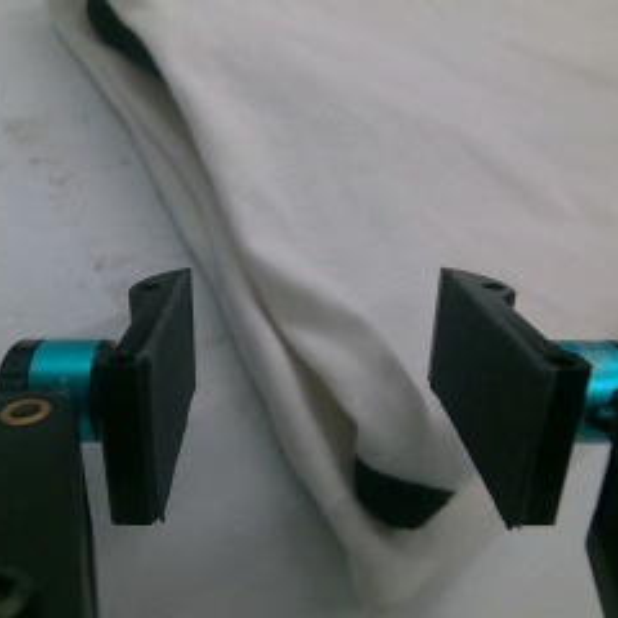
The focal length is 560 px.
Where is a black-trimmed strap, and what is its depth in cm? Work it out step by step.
Position in the image: (402, 503)
Opposite edges: (355, 486), (433, 512)
Span in the image = √((433 − 355)² + (512 − 486)²) = 82 px
Real span ≈ 1.5 cm
Depth = focal length × real span ÷ span in the image = 560 × 1.5 ÷ 82 = 10.2 cm
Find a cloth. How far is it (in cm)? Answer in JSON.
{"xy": [554, 148], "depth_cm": 19.6}
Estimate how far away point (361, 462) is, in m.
0.10
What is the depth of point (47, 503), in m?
0.06
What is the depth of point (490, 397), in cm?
8.2
